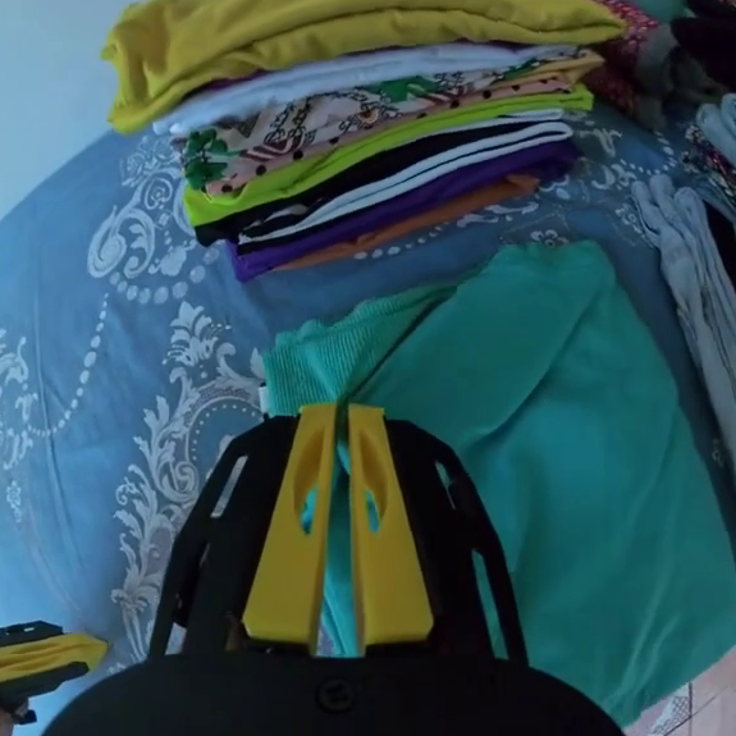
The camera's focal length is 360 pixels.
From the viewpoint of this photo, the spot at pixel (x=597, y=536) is 23.4 centimeters away.
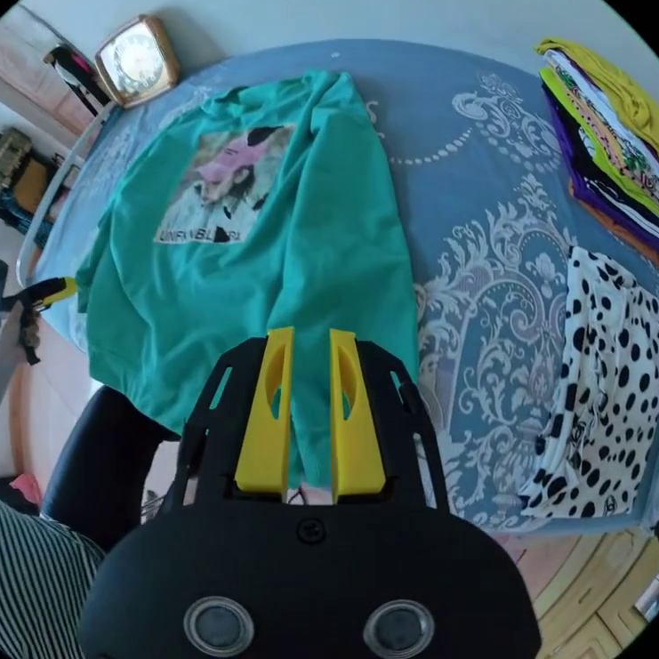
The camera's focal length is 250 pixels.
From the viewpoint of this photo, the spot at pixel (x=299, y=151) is 40.0 centimeters away.
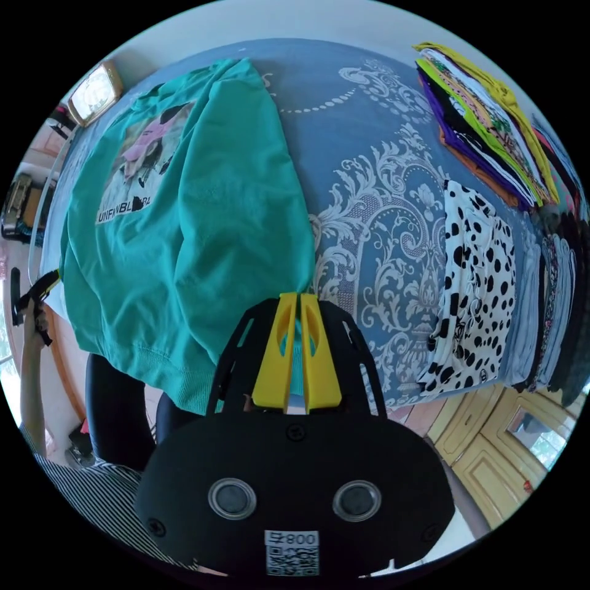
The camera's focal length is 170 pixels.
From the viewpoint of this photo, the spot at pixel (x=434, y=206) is 25.5 centimeters away.
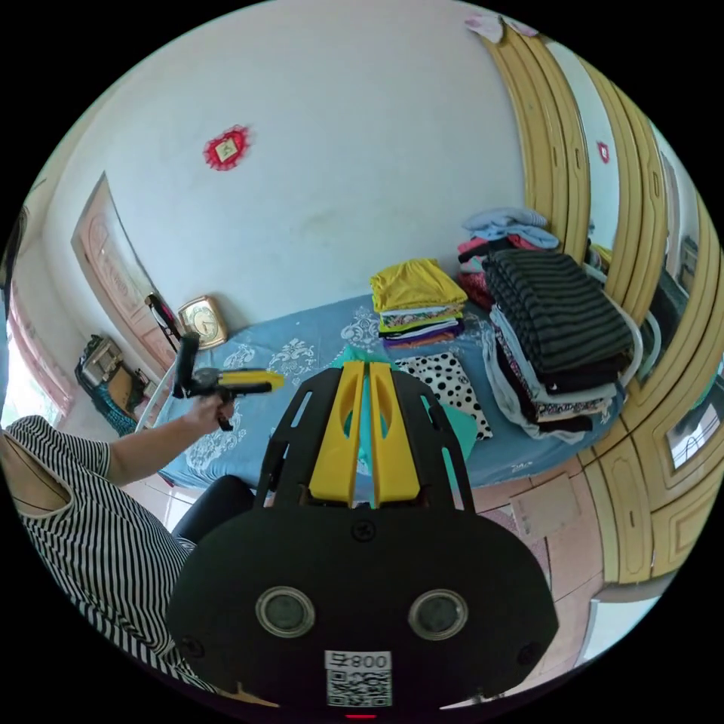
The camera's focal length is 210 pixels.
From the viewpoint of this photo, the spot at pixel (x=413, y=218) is 111.5 centimeters away.
